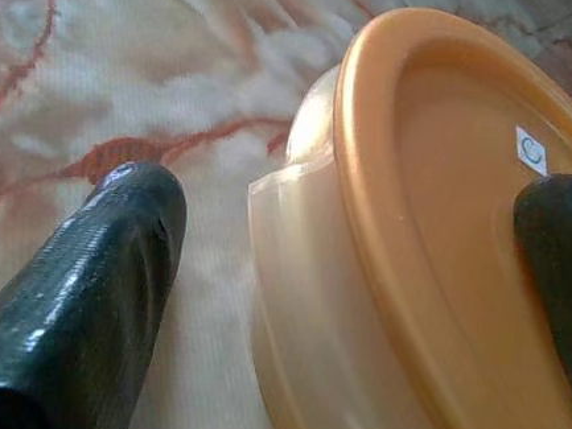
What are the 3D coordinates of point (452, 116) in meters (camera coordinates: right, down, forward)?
(0.040, -0.024, 0.127)

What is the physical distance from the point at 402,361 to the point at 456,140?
0.221 feet

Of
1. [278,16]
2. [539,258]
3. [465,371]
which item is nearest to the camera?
[465,371]

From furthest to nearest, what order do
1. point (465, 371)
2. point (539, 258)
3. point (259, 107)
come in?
point (259, 107) > point (539, 258) > point (465, 371)

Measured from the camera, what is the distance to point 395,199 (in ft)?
0.275

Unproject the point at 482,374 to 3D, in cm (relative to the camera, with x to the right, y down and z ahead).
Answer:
(2.7, 2.2, 7.4)

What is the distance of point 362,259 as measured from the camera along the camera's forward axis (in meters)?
0.078

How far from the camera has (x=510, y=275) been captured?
10.3 centimetres

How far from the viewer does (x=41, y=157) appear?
0.369ft

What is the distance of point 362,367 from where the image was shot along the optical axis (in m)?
0.078

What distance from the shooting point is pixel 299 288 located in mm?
88

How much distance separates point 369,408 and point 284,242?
0.096ft

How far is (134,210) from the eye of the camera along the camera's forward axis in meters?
0.088

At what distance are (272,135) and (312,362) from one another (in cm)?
8.6

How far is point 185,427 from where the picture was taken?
0.317 ft

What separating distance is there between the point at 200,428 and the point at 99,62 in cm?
9.0

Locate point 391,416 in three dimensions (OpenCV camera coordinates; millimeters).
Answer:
(15, 27, 75)

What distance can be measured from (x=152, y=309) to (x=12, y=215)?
35 millimetres

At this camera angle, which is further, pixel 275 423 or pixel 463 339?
pixel 275 423

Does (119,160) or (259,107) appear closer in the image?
(119,160)

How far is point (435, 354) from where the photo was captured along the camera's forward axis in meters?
0.071

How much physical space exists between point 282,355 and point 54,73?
8.5 cm

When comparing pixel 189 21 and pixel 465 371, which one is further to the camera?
pixel 189 21
